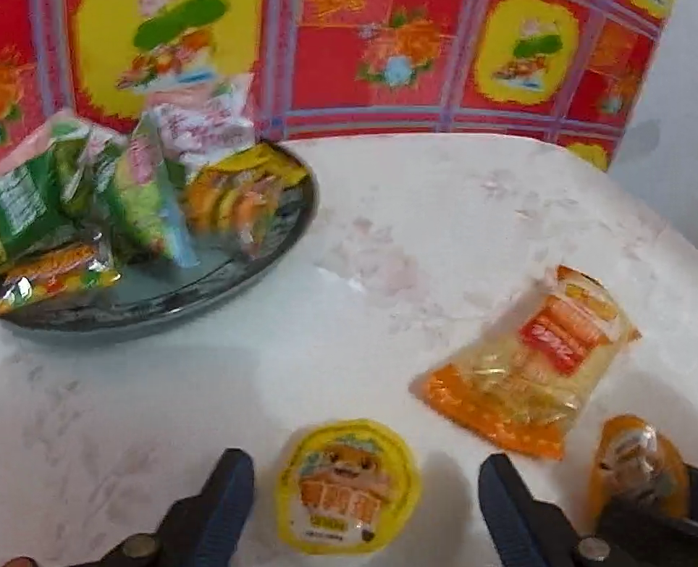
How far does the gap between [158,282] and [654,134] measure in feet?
2.057

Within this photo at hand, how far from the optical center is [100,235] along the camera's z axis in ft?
0.484

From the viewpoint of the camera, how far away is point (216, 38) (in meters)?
0.241

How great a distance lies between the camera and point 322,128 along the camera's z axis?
318 mm

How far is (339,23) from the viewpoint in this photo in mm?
266

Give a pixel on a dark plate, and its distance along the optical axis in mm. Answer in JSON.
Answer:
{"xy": [211, 282], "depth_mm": 156}

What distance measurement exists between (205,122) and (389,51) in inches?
6.24

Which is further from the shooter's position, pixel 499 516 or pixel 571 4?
pixel 571 4

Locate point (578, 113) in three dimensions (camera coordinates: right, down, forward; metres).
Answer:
(0.243, -0.192, 0.408)

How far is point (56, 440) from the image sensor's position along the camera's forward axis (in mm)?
115

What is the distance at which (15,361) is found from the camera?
135 millimetres

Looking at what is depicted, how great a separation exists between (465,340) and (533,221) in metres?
0.114

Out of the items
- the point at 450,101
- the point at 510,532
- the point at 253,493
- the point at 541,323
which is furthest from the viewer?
the point at 450,101

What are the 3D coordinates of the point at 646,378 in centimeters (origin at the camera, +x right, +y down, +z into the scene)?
(13.3, 3.8, 16.2)

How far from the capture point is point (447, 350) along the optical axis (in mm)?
164

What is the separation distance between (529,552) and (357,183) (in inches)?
8.46

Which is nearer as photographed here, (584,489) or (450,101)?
(584,489)

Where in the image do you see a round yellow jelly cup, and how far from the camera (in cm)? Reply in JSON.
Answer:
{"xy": [346, 489], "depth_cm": 10.2}

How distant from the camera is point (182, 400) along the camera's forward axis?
0.443 ft
